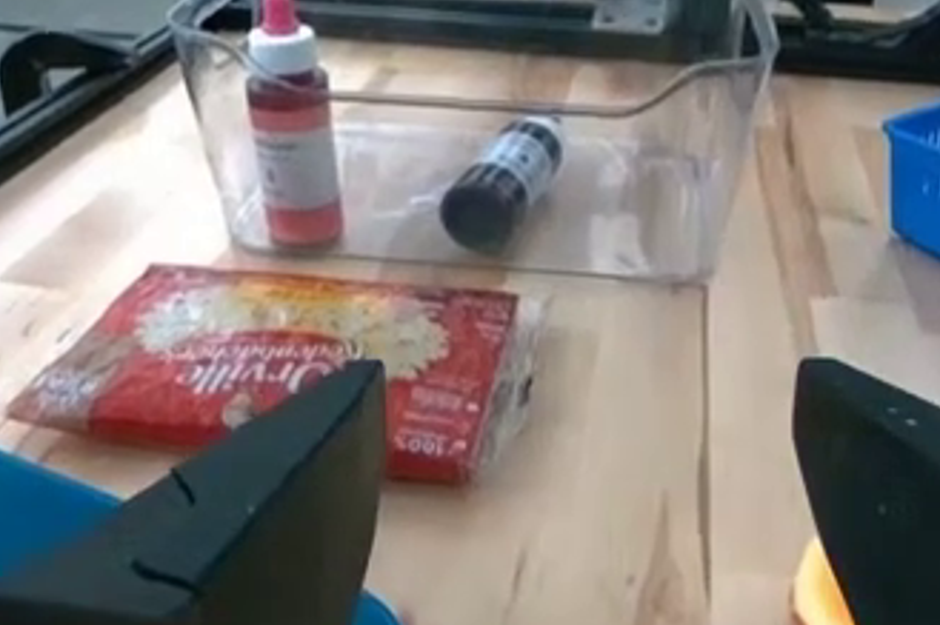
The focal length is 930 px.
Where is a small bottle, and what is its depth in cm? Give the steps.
Location: (287, 89)
Edge pixels: (249, 115), (328, 105)
Size in pixels = √((328 - 249)² + (115 - 105)²) = 80 px
Actual size ≈ 3.3 cm
Depth = focal length · actual size / size in pixels = 930 · 3.3 / 80 = 38.4 cm
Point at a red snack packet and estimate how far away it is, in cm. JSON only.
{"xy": [210, 341], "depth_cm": 33.0}
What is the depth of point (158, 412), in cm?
30.2
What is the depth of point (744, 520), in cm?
29.2
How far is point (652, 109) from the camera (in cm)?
36.1
